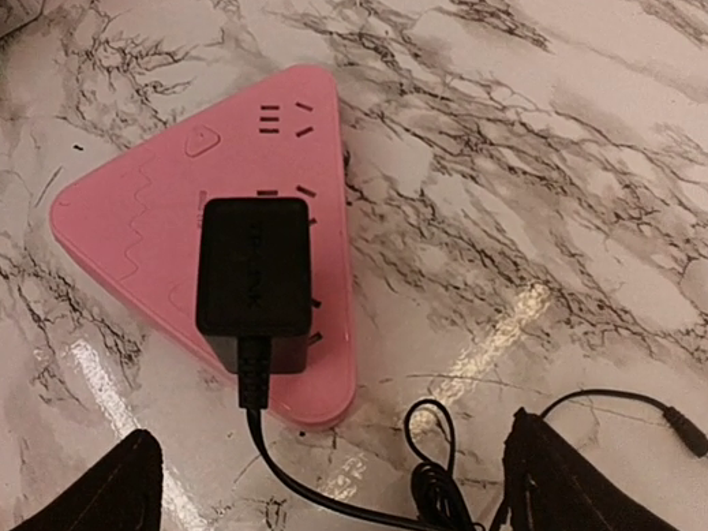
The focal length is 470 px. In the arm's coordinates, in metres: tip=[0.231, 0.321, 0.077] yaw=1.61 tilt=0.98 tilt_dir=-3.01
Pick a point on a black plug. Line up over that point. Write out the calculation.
Black plug: pixel (255, 249)
Spot straight below the gripper: (352, 459)
Error right in the image ~ -0.014 m
Error up in the image ~ 0.047 m
Image right, in the arm's axes = (cos(yaw), sin(yaw)) = (cos(1.61), sin(1.61)) = (-0.039, 0.999)
Image up, in the arm's axes = (-sin(yaw), cos(yaw)) = (-0.999, -0.039)
Move = error right * image right + error up * image up = -0.014 * (-0.039, 0.999) + 0.047 * (-0.999, -0.039) = (-0.046, -0.016) m
New position = tip + move = (0.231, 0.321) + (-0.046, -0.016) = (0.185, 0.305) m
Length of the move = sqrt((-0.046)**2 + (-0.016)**2) = 0.049 m
Lined up before moving (within 0.02 m)? 0.049 >= 0.02, so no
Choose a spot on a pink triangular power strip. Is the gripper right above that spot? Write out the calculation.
Pink triangular power strip: pixel (128, 220)
Spot straight below the gripper: (352, 459)
Error right in the image ~ -0.075 m
Error up in the image ~ 0.079 m
Image right, in the arm's axes = (cos(yaw), sin(yaw)) = (cos(1.61), sin(1.61)) = (-0.039, 0.999)
Image up, in the arm's axes = (-sin(yaw), cos(yaw)) = (-0.999, -0.039)
Move = error right * image right + error up * image up = -0.075 * (-0.039, 0.999) + 0.079 * (-0.999, -0.039) = (-0.076, -0.078) m
New position = tip + move = (0.231, 0.321) + (-0.076, -0.078) = (0.155, 0.243) m
Length of the move = sqrt((-0.076)**2 + (-0.078)**2) = 0.109 m
Lined up (within 0.02 m)? 0.109 >= 0.02, so no
